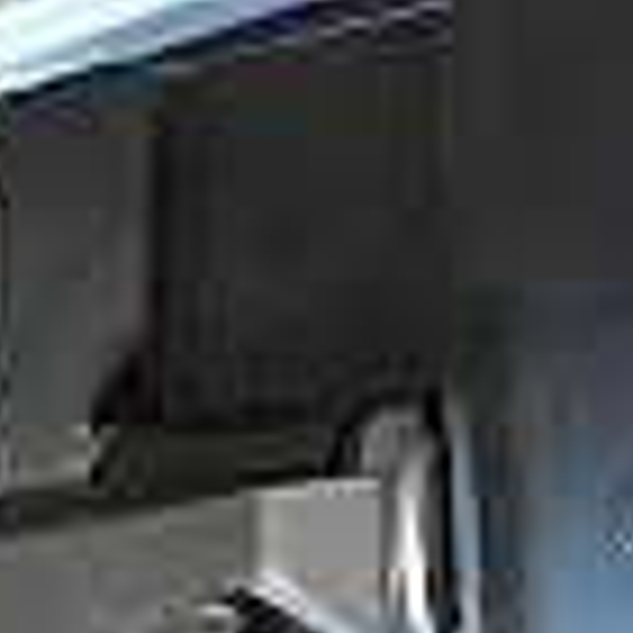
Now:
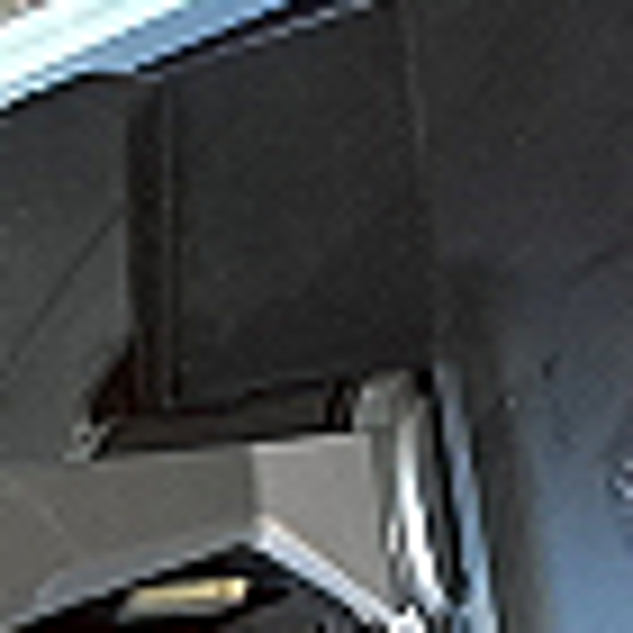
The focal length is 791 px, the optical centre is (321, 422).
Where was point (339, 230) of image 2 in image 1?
[359, 247]
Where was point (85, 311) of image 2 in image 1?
[97, 307]
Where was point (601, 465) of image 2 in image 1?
[604, 516]
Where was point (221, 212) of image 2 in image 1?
[241, 216]
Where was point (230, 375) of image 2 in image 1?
[239, 384]
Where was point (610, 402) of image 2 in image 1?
[619, 452]
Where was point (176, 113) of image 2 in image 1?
[202, 109]
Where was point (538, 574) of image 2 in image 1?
[532, 617]
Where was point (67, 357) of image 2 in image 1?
[76, 352]
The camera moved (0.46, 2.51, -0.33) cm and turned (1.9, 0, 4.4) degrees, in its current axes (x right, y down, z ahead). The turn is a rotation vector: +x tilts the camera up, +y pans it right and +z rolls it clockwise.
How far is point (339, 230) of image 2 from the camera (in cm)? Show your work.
In image 1: (359, 247)
Lens distortion: small
With the camera's turn undone = (359, 247) rotated by (-1.9, 0, -4.4) degrees = (346, 272)
Parallax in y = 272 − 230 = 42 px
Pixels from centre = 272 − 422 = -150 px
Depth = (focal length × move down − pixels from centre × move ahead) / parallax = (791 × 2.51 − (-150) × (-0.33)) / 42 = (1985.41 − 49.5) / 42 = 1935.91 / 42 = 46.1 cm
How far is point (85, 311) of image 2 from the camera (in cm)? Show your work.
In image 1: (97, 307)
Lens distortion: small
With the camera's turn undone = (97, 307) rotated by (-1.9, 0, -4.4) degrees = (91, 351)
Parallax in y = 351 − 311 = 40 px
Pixels from centre = 351 − 422 = -71 px
Depth = (focal length × move down − pixels from centre × move ahead) / parallax = (791 × 2.51 − (-71) × (-0.33)) / 40 = (1985.41 − 23.43) / 40 = 1961.98 / 40 = 49.0 cm
